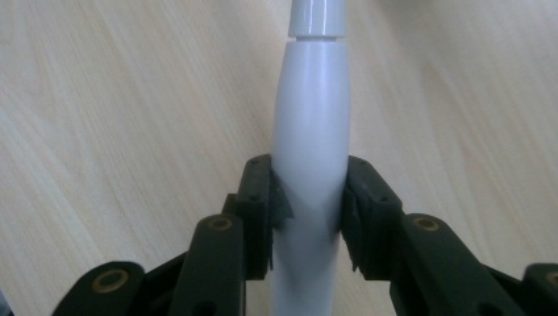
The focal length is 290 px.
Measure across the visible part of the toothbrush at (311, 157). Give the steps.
True size ≈ 2.3 cm
Edge pixels: (272, 156), (346, 159)
Apparent size = √((346 - 272)² + (159 - 156)²) = 74 px
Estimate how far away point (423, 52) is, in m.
0.160
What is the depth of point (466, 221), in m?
0.165
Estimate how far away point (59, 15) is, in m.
0.147
